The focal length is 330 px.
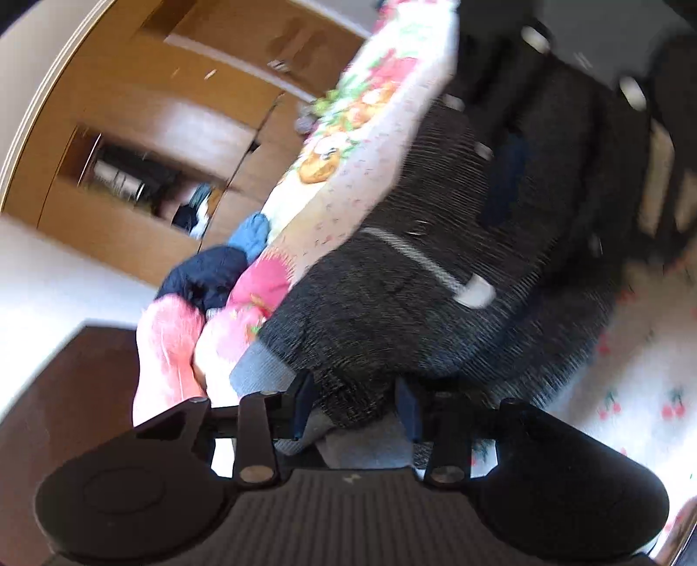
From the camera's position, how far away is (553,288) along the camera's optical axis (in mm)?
134

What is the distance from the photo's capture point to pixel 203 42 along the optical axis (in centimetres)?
196.2

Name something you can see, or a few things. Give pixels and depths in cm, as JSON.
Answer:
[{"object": "pants", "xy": [392, 301], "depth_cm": 16.5}, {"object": "floral blanket", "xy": [370, 105], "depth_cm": 57.4}, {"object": "wooden wardrobe", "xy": [153, 131], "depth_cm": 164.7}]

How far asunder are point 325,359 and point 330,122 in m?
0.906

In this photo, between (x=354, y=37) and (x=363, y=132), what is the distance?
292.7 centimetres

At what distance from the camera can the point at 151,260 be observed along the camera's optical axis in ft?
6.395

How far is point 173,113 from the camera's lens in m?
1.677

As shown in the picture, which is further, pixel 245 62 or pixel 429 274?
pixel 245 62

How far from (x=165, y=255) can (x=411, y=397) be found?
2.319m

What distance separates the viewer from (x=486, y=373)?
0.141 metres

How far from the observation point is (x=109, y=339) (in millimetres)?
982

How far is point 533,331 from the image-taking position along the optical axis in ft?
0.438

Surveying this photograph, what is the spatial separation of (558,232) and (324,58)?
320.4cm

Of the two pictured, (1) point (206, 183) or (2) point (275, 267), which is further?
(1) point (206, 183)

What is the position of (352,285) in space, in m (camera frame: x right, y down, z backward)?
(0.001, -0.008, -0.181)

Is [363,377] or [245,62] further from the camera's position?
[245,62]

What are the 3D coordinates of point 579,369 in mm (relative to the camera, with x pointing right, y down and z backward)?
(110, 33, -124)

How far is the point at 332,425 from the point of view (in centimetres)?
15.5
